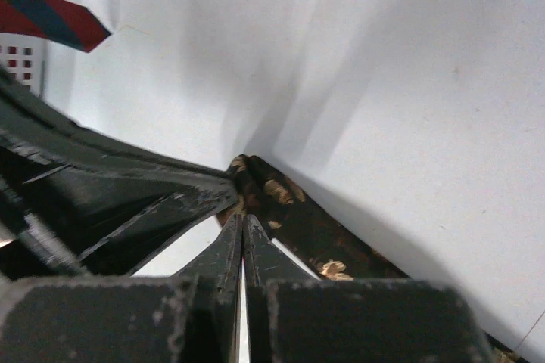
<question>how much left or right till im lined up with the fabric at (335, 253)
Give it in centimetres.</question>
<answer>I'd say 5.1 cm to the right.</answer>
